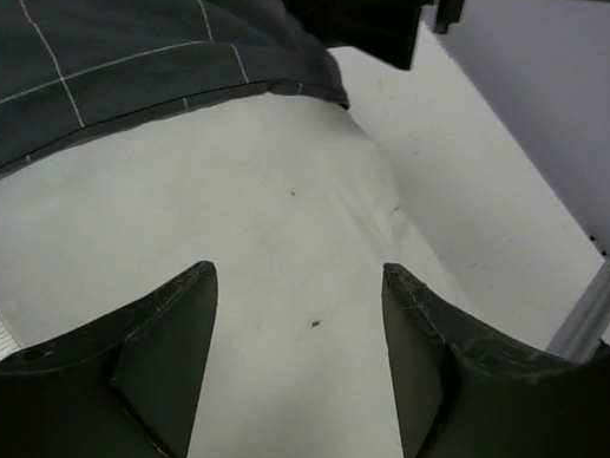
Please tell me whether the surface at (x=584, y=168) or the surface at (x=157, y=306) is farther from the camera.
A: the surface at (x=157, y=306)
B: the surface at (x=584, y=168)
B
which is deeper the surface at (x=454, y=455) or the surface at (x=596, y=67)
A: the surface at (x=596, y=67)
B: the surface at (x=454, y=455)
A
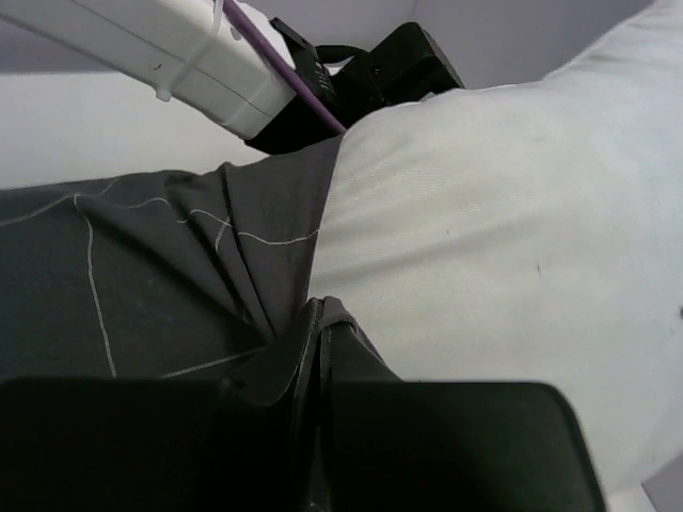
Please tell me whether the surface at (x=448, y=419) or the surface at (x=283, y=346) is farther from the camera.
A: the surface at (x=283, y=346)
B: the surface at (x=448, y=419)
A
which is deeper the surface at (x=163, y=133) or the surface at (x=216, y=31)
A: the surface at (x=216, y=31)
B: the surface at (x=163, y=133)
B
